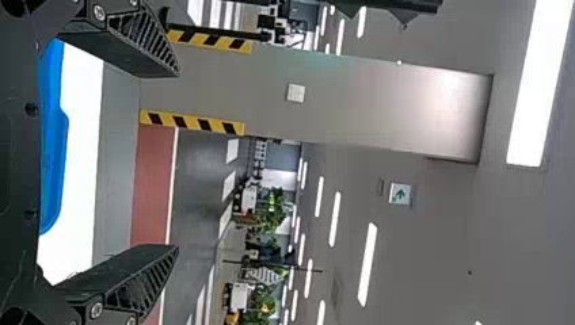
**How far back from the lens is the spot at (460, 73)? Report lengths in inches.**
Depth: 89.9in.

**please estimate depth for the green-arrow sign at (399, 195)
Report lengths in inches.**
Looks like 130.1in.

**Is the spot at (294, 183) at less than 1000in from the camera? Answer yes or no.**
Yes.

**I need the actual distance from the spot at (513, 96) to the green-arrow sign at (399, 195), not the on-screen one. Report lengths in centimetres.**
My estimate is 153.8cm.

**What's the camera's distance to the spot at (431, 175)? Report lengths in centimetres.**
Its depth is about 302.3cm.

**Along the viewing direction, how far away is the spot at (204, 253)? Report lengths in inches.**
The depth is 214.4in.

